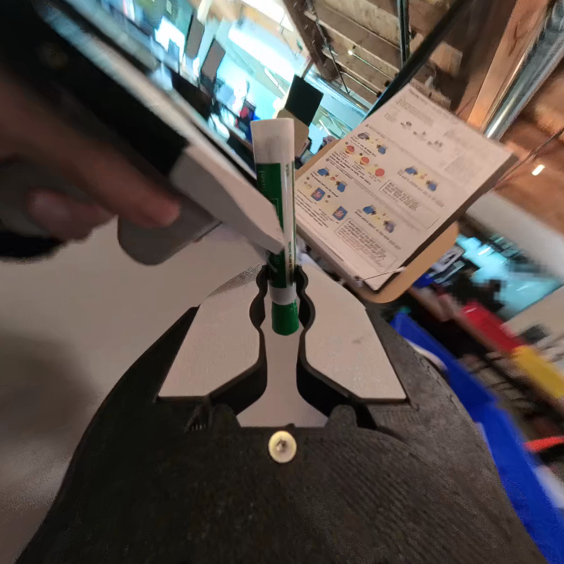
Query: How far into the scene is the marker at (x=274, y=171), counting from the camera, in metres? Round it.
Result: about 0.10 metres
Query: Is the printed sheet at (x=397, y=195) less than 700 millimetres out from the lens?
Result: yes
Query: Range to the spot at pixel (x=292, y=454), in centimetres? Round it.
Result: about 5 centimetres
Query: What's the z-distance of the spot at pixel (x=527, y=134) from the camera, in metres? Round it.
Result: about 3.90 metres
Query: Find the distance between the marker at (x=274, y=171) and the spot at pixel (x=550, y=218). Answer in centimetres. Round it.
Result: about 758 centimetres
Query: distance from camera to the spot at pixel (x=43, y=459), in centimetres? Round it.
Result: about 13 centimetres
